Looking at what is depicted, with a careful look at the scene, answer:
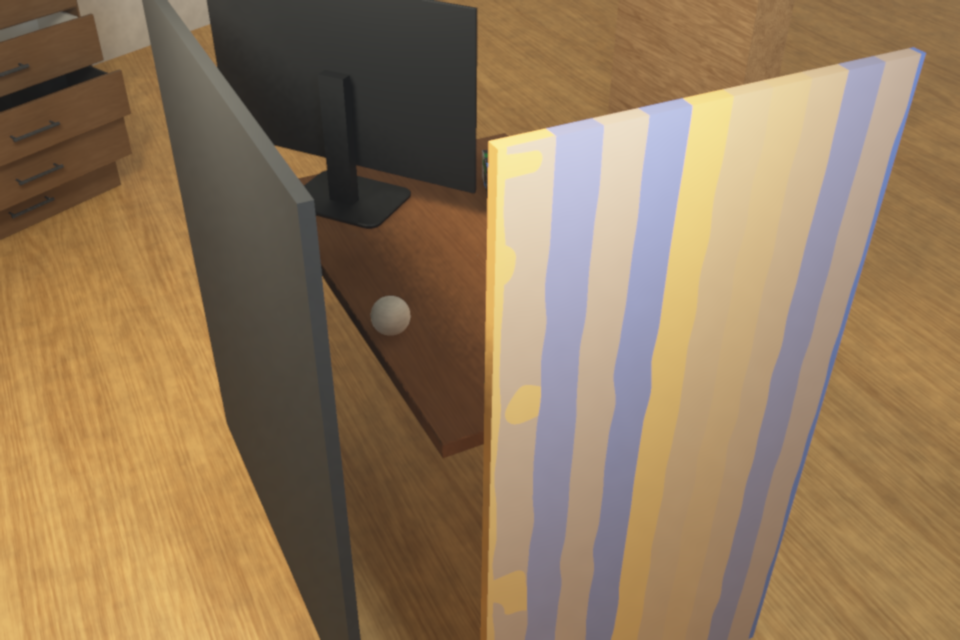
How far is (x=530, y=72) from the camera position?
4135 millimetres

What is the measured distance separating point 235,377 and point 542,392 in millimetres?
966

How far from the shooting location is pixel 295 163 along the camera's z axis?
3456 mm

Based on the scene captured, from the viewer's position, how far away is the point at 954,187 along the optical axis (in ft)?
11.02

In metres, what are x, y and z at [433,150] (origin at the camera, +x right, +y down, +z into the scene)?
(-0.088, -0.322, 1.839)

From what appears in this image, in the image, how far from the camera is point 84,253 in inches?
117.08

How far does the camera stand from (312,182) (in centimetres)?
204.4

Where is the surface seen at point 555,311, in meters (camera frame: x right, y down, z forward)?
(0.089, -0.010, 1.136)

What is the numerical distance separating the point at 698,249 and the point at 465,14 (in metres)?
0.70

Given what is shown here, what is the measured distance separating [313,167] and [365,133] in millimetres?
1599

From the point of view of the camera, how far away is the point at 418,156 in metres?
1.86

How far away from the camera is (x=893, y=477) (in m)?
2.25

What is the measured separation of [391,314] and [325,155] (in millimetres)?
486

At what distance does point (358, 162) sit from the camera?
1.93 meters

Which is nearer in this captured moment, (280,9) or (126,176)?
(280,9)

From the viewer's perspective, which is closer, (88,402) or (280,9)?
(280,9)

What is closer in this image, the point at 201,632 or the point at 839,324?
the point at 839,324
